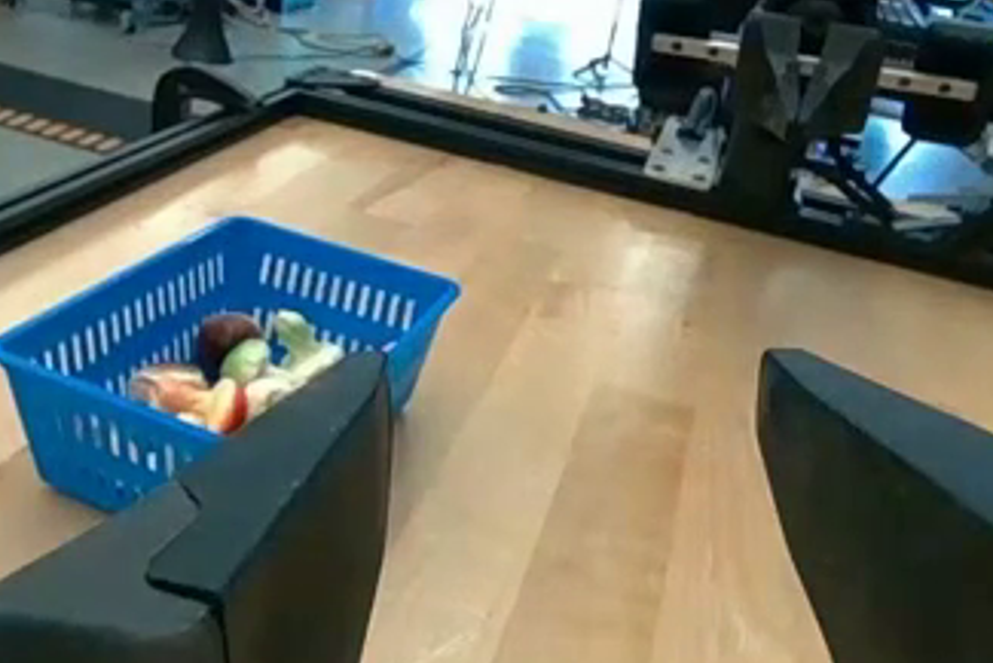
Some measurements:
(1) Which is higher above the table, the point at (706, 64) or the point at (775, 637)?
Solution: the point at (706, 64)
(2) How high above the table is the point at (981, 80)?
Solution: 6.2 inches
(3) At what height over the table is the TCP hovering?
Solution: 7.1 inches
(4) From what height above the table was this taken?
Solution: 9.4 inches
